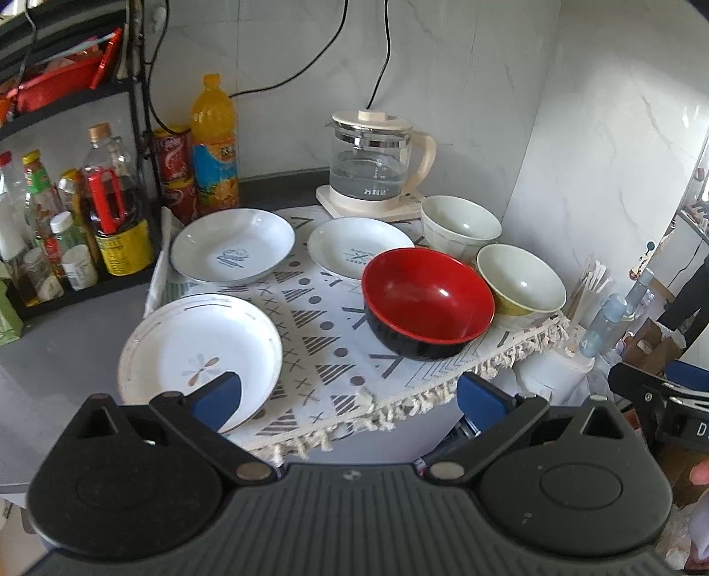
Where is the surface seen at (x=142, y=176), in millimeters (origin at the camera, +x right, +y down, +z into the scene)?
(-288, -165, 369)

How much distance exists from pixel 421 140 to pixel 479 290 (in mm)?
354

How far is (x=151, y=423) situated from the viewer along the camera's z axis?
0.257ft

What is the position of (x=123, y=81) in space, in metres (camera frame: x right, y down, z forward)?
(-0.302, -0.285, 0.288)

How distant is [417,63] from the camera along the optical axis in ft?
2.089

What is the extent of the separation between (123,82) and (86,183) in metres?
0.158

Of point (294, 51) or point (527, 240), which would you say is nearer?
point (294, 51)

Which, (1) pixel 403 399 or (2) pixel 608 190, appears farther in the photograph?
(2) pixel 608 190

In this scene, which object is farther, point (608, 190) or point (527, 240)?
point (527, 240)

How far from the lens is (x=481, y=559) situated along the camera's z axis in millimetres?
36

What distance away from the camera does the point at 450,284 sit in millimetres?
456

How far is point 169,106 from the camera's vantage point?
1.566 ft

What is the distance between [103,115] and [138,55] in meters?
0.132

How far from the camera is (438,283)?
0.465m

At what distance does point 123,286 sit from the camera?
0.452m

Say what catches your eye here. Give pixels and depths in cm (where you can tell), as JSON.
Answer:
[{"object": "glass kettle", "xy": [377, 166]}, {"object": "patterned cloth", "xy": [328, 350], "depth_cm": 41.6}, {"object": "black rack", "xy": [68, 101]}]

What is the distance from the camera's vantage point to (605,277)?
0.726m

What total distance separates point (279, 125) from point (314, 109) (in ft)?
0.274
